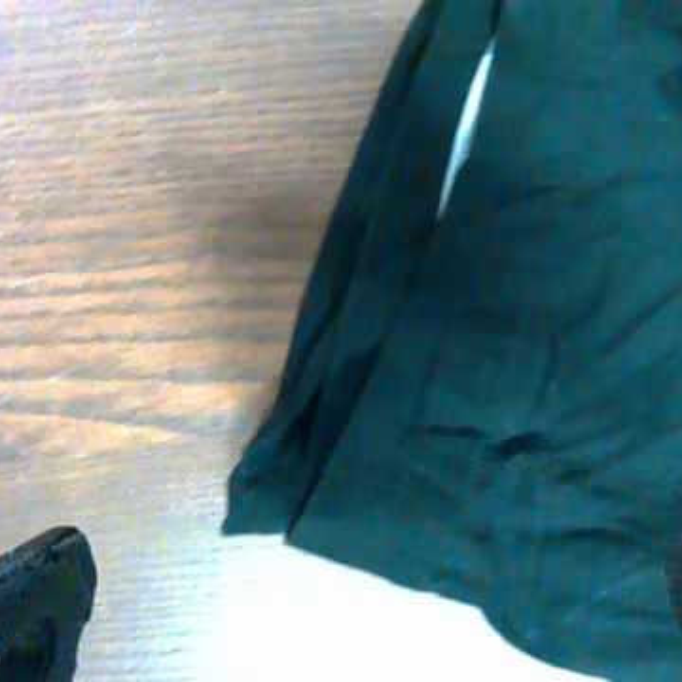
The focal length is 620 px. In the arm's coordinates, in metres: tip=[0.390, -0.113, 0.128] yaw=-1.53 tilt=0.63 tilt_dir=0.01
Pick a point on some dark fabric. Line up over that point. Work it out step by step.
Dark fabric: at (629, 353)
Spot straight below the gripper: (371, 496)
Error right in the picture ≈ 0.098 m
Error up in the picture ≈ 0.055 m
Picture right, in the arm's axes = (cos(yaw), sin(yaw)) = (cos(-1.53), sin(-1.53)) = (0.041, -0.999)
Picture up, in the arm's axes = (-sin(yaw), cos(yaw)) = (0.999, 0.041)
Move = error right * picture right + error up * picture up = 0.098 * (0.041, -0.999) + 0.055 * (0.999, 0.041) = (0.059, -0.096) m
New position = tip + move = (0.390, -0.113) + (0.059, -0.096) = (0.449, -0.209) m
Length of the move = sqrt(0.059^2 + (-0.096)^2) = 0.113 m
Already lined up (within 0.02 m)? 0.113 >= 0.02, so no
